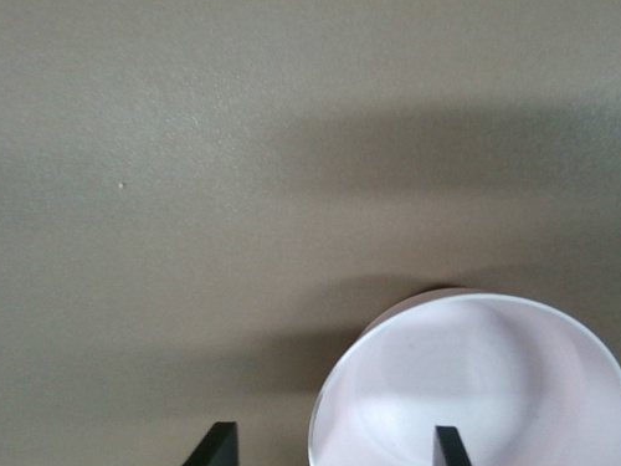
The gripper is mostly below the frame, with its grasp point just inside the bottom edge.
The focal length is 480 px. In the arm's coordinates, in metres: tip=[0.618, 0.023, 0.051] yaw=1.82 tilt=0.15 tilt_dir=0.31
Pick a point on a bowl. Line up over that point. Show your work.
Bowl: at (473, 403)
Spot straight below the gripper: (338, 425)
Offset right in the picture ≈ 0.059 m
Offset up in the picture ≈ -0.003 m
Picture right, in the arm's axes = (cos(yaw), sin(yaw)) = (cos(1.82), sin(1.82)) = (-0.247, 0.969)
Picture up, in the arm's axes = (-sin(yaw), cos(yaw)) = (-0.969, -0.247)
Move = offset right × picture right + offset up × picture up = 0.059 × (-0.247, 0.969) + (-0.003) × (-0.969, -0.247) = (-0.012, 0.058) m
New position = tip + move = (0.618, 0.023) + (-0.012, 0.058) = (0.606, 0.081) m
Length of the move = √((-0.012)² + 0.058²) = 0.059 m
Already lined up (within 0.02 m)? 0.059 ≥ 0.02, so no
